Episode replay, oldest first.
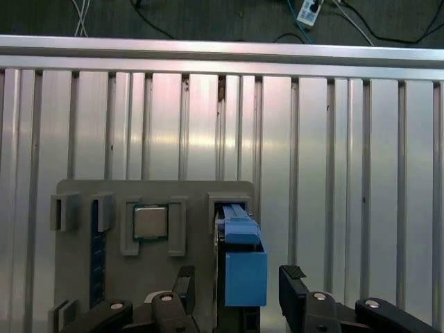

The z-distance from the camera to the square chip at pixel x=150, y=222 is 0.28 m.
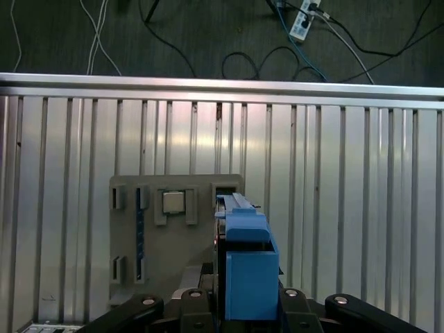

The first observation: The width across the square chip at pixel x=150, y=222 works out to 0.03 m.
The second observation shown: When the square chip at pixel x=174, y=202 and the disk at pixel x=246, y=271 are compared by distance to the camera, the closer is the disk.
